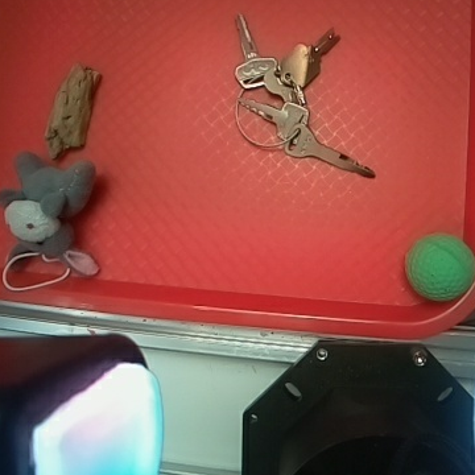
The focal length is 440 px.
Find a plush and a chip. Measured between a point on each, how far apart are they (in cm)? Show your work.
Plush: at (45, 217), depth ~ 26.3 cm
Chip: at (71, 111), depth ~ 29.3 cm
Difference across the image ~ 7.2 cm
Depth difference = 29.3 - 26.3 = 3.0 cm
Distance = sqrt(difference across the image**2 + depth difference**2) = sqrt(7.2**2 + 3.0**2) = 7.8 cm
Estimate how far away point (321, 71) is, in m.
0.300
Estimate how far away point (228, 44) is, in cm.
30.3
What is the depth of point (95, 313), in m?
0.286
